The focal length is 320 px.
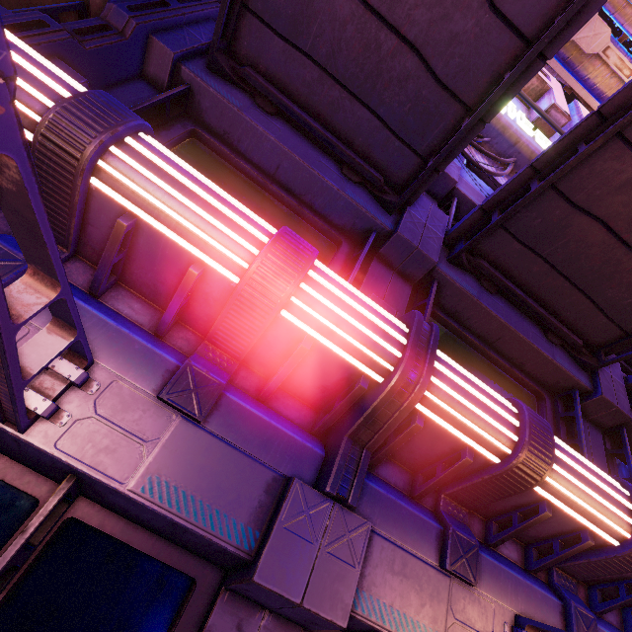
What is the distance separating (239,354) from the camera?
3.11 m

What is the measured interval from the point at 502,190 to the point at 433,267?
5.09 ft

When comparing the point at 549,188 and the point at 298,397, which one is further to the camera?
the point at 549,188

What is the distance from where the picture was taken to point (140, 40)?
4371 mm

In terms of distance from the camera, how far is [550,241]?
5.25m

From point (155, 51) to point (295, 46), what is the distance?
202 centimetres

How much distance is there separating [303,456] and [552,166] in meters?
5.14

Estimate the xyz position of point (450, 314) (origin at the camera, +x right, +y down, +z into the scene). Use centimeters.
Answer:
(251, -3, 588)

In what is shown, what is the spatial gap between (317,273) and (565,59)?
1568cm

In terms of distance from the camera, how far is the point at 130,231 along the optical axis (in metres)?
2.70

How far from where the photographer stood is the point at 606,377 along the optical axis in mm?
6273

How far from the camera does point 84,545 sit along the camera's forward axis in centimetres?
259

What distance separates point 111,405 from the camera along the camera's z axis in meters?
2.49

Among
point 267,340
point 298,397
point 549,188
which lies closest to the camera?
point 267,340

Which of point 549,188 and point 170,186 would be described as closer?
point 170,186

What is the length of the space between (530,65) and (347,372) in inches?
175

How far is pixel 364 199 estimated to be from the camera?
5.32 m

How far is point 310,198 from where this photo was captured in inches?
209

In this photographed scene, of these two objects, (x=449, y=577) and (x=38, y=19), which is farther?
(x=38, y=19)

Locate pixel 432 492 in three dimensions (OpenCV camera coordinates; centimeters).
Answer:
(134, 204, 365)

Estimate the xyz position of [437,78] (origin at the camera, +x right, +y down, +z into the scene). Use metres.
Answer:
(1.68, -3.27, 4.36)

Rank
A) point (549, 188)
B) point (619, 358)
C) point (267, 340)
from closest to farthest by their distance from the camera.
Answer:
point (267, 340), point (549, 188), point (619, 358)

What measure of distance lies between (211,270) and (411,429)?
240 cm
